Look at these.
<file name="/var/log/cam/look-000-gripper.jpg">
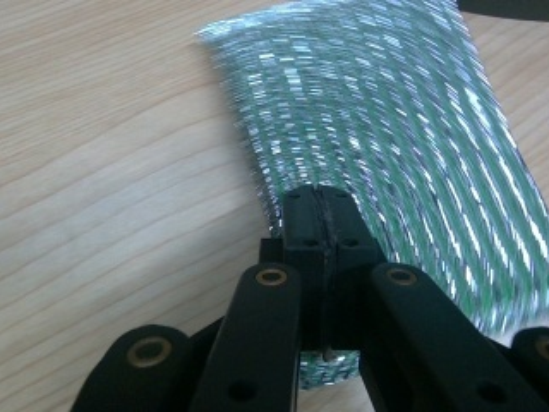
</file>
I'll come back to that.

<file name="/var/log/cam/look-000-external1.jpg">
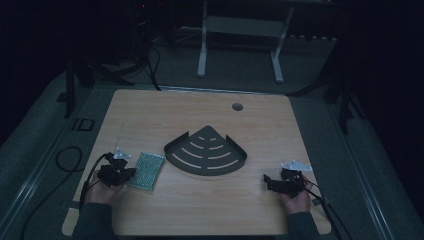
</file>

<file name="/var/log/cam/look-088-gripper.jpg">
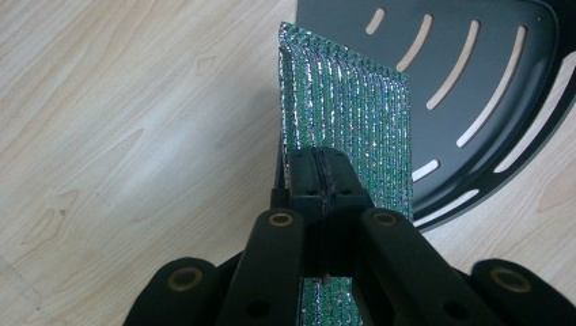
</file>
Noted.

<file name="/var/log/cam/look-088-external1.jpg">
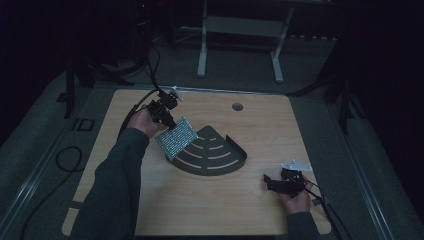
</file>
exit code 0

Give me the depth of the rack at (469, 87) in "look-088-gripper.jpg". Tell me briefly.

The rack at (469, 87) in "look-088-gripper.jpg" sits 24.5 cm from the camera.

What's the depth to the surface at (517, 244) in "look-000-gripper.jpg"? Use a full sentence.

The z-distance from the camera to the surface at (517, 244) in "look-000-gripper.jpg" is 12.5 cm.

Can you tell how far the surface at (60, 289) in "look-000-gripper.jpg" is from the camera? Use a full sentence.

Looking through the camera, the surface at (60, 289) in "look-000-gripper.jpg" is about 12.3 cm away.

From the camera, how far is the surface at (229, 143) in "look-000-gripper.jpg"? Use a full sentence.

The surface at (229, 143) in "look-000-gripper.jpg" lies at roughly 13.7 cm from the camera.

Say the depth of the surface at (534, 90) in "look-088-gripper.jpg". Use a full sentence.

The estimated depth of the surface at (534, 90) in "look-088-gripper.jpg" from the camera is 24.4 cm.

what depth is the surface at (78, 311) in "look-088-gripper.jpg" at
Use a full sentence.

The depth at the surface at (78, 311) in "look-088-gripper.jpg" is 23.7 cm.

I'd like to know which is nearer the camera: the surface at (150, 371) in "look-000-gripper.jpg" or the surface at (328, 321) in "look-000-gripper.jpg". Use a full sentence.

Of the two, the surface at (150, 371) in "look-000-gripper.jpg" and the surface at (328, 321) in "look-000-gripper.jpg", the one nearest the camera is the surface at (150, 371) in "look-000-gripper.jpg".

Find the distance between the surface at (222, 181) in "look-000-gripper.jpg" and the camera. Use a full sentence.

The image puts the surface at (222, 181) in "look-000-gripper.jpg" at a depth of 13.3 cm.

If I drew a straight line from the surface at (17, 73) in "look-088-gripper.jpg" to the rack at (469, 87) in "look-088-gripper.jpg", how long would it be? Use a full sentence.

The distance from the surface at (17, 73) in "look-088-gripper.jpg" to the rack at (469, 87) in "look-088-gripper.jpg" is 37.5 cm.

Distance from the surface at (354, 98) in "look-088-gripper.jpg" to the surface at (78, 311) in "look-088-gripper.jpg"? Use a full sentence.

The surface at (354, 98) in "look-088-gripper.jpg" lies at a distance from the surface at (78, 311) in "look-088-gripper.jpg" of about 27.0 cm.

